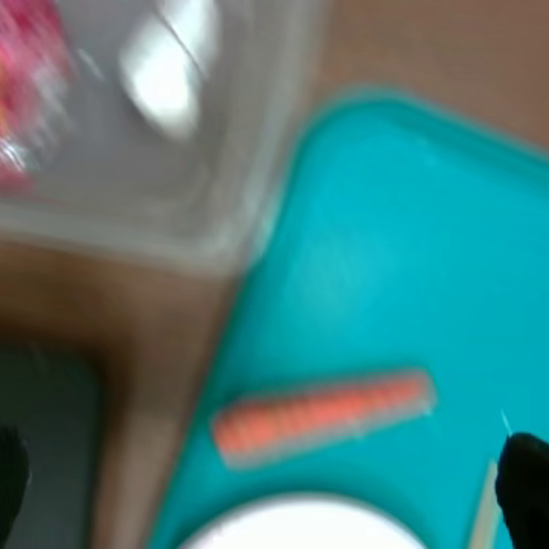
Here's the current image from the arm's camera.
Query: Is the teal tray at (467,261) less than 34 cm from where the fingers end? Return a boolean.
Result: True
